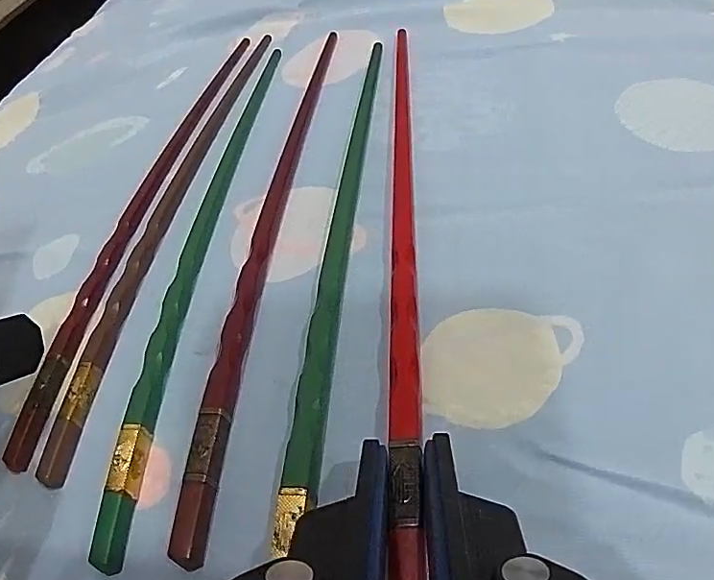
Q: Tell me which of point (155, 96) and point (282, 113) sits nearer to the lens. Tell me briefly.
A: It looks like point (282, 113) is nearer.
Q: For this image, determine the depth of point (173, 78). In m, please. Tell me briefly.
A: 0.298 m.
Q: Which is farther from the spot the photo was taken from, point (105, 67) or point (614, 156)? Tell me briefly.
A: Probably point (105, 67).
Q: Please determine how far apart point (105, 67) and point (282, 113) are. In m, please. Tell me briefly.
A: About 0.186 m, straight-line.
Q: From the camera's point of view, which is nearer: point (543, 152) or point (451, 51)? Tell me briefly.
A: Point (543, 152).
